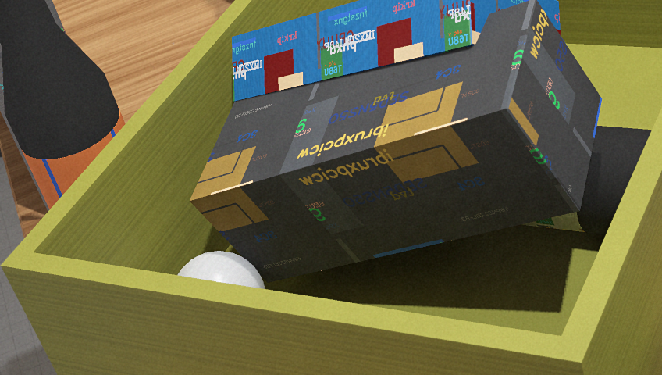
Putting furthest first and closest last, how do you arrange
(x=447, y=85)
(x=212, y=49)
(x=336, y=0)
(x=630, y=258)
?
(x=336, y=0) > (x=212, y=49) > (x=447, y=85) > (x=630, y=258)

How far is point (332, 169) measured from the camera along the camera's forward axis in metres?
0.66

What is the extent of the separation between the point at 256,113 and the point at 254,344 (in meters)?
0.18

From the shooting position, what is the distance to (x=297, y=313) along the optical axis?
570 millimetres

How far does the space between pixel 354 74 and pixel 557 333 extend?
0.17 metres

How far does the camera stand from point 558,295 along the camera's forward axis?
709 millimetres

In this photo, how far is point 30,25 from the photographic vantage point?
2.275ft

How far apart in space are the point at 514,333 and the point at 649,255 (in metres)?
0.09

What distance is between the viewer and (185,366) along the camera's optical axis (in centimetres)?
63.6

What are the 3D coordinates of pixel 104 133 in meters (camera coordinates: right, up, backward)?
(-0.127, 0.030, -0.731)

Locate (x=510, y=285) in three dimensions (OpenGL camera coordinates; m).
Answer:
(0.100, -0.054, -0.724)

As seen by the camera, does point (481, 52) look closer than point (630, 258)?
No

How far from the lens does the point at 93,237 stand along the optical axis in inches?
27.31

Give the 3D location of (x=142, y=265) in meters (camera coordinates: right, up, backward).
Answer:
(-0.106, -0.044, -0.734)

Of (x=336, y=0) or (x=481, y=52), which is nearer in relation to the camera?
(x=481, y=52)

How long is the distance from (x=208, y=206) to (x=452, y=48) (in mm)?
162

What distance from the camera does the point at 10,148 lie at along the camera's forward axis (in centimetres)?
97.3

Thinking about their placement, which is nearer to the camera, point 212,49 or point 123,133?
point 123,133

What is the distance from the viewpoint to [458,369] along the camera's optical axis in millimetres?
545

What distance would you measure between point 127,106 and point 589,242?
396mm

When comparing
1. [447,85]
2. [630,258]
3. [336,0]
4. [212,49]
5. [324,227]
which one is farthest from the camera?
[336,0]

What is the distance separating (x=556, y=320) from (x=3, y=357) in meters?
1.38

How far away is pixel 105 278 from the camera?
62.2cm
